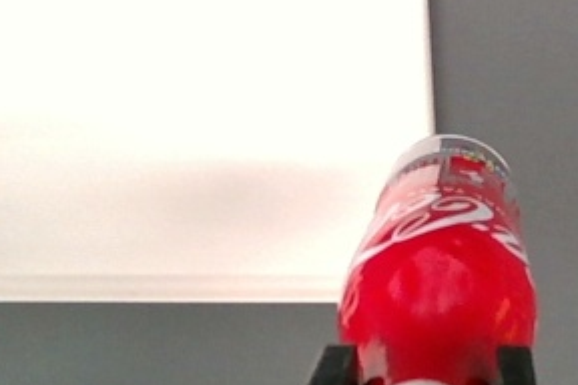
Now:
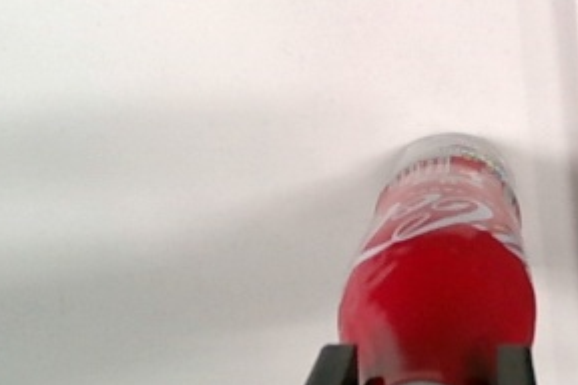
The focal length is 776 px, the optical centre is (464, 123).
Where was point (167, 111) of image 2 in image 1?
[193, 32]
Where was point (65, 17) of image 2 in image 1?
out of view
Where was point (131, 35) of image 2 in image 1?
out of view
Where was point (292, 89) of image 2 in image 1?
[264, 25]
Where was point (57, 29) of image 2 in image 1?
out of view
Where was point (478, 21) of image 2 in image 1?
out of view
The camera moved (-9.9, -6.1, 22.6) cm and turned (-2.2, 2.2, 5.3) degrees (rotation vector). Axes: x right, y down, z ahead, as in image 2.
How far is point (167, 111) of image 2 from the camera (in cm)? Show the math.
In image 1: (193, 32)
Lens distortion: small
Without the rotation = (193, 32) rotated by (2.2, -2.2, -5.3) degrees = (149, 28)
Shift in y = 28 - 111 = -83 px
Pixels from centre = 28 - 123 = -95 px
Depth = (focal length * move down - pixels from centre * move ahead) / shift = (776 * (-6.1) - (-95) * 22.6) / (-83) = (-4733.6 - (-2147)) / (-83) = -2586.6 / (-83) = 31.2 cm
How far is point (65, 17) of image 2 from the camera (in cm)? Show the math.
In image 1: out of view, so can't triangulate
Depth ≈ 29.6 cm
